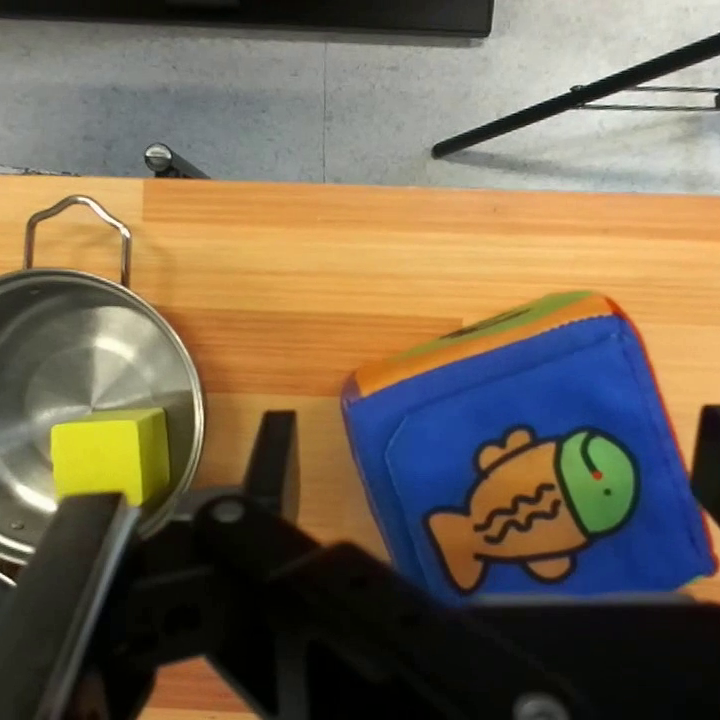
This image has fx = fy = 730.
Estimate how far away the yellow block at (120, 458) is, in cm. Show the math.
Physical size ≈ 4.1 cm
Endpoints: (52, 464), (170, 455)
Apparent size = √((170 - 52)² + (464 - 455)²) = 118 px
Distance = focal length · physical size / apparent size = 730 · 4.1 / 118 = 25.4 cm
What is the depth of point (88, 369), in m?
0.28
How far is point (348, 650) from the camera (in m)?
0.08
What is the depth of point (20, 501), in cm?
27.0
